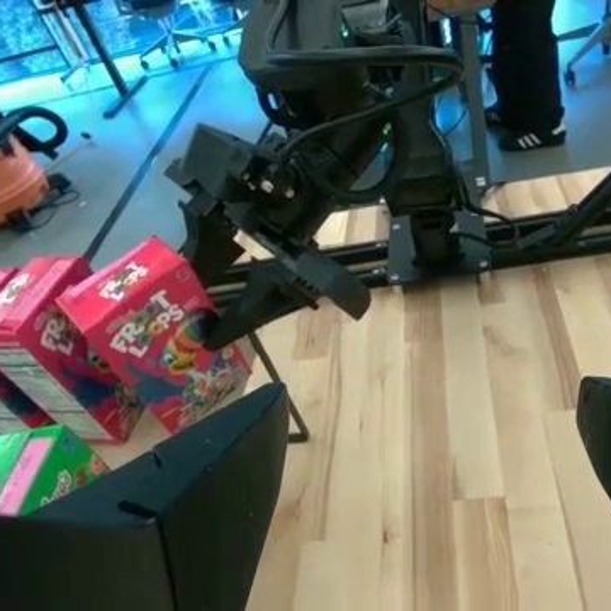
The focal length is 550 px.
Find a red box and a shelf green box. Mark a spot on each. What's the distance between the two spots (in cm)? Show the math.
Red box: at (131, 306), depth ≈ 33.3 cm
Shelf green box: at (26, 467), depth ≈ 23.7 cm
Gap across the image ≈ 7.1 cm
Depth gap = 33.3 − 23.7 = 9.6 cm
Straight-line distance = √(gap across the image² + depth gap²) = √(7.1² + 9.6²) = 11.9 cm
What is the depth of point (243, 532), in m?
0.08
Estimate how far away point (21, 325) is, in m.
0.32
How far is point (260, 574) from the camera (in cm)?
46.4
